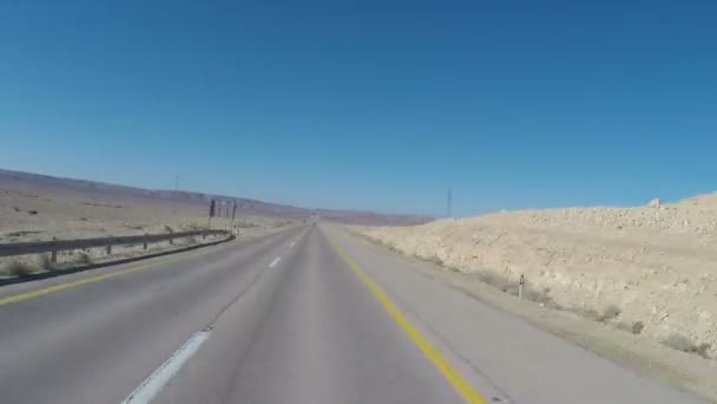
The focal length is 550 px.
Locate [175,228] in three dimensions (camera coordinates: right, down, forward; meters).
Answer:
(-19.02, 2.75, 57.22)

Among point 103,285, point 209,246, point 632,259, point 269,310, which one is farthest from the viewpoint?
point 209,246

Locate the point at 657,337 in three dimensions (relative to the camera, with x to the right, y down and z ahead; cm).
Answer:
(712, 322, 1315)

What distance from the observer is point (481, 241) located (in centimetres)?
3922

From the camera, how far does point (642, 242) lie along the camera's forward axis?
31.2m

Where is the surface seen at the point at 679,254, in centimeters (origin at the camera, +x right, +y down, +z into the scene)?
(1472, 240, 2528)

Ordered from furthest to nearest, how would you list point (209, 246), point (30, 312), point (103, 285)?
point (209, 246)
point (103, 285)
point (30, 312)

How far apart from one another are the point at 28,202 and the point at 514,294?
79.2 metres

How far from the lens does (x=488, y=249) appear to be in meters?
33.3

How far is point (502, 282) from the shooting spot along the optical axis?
22.3m

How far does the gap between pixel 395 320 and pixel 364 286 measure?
592 cm

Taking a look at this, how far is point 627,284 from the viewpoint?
19281 mm

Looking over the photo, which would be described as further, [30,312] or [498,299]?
[498,299]

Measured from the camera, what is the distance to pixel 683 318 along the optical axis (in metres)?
14.6

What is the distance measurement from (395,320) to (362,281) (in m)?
7.31

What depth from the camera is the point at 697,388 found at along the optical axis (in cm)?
677

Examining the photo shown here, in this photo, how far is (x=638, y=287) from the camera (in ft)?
61.0

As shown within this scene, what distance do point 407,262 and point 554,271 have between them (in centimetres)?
823

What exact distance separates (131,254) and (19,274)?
874 cm

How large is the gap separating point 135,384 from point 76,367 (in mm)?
924

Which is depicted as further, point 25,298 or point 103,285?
point 103,285

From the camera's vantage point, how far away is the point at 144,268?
17422 mm

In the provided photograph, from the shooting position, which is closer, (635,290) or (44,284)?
(44,284)
